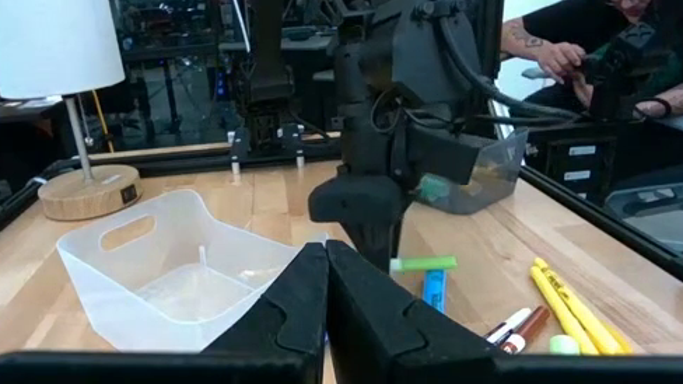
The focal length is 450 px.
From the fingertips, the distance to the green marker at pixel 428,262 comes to 325 millimetres.
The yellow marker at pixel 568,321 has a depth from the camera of 340 millimetres.
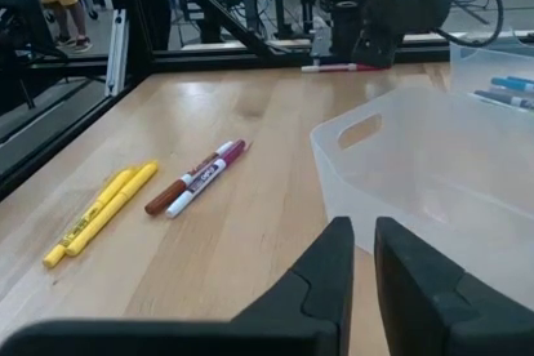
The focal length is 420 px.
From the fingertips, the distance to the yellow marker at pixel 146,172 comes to 367 millimetres.
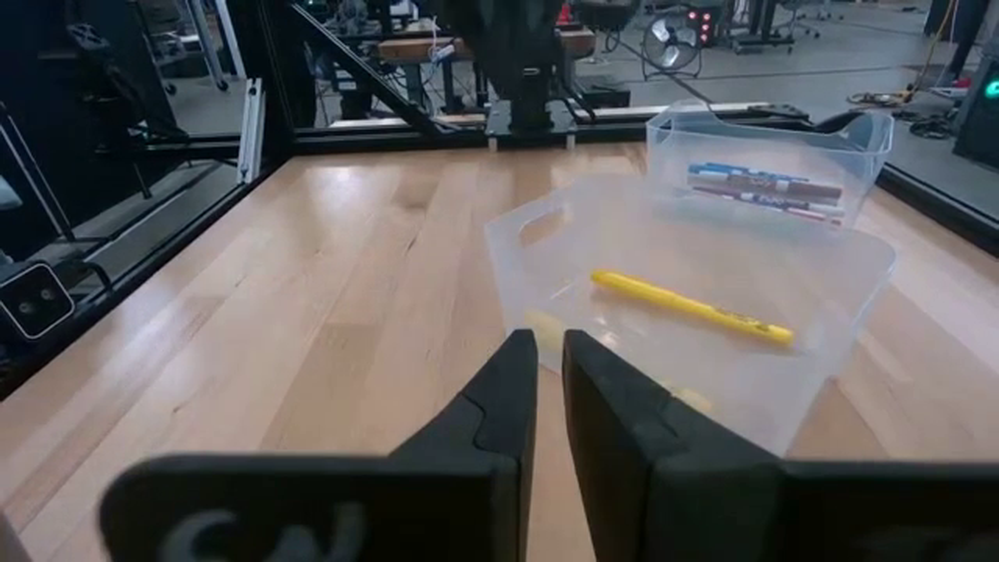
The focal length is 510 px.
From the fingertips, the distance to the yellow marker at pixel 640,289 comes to 285 millimetres.
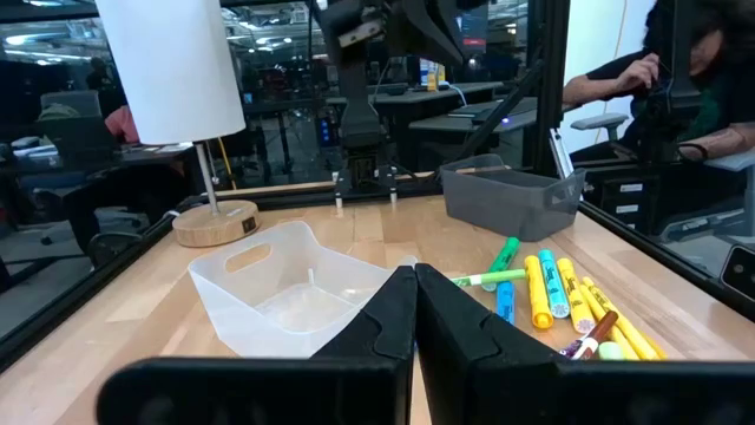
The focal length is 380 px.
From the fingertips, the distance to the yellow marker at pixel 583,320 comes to 321 millimetres.
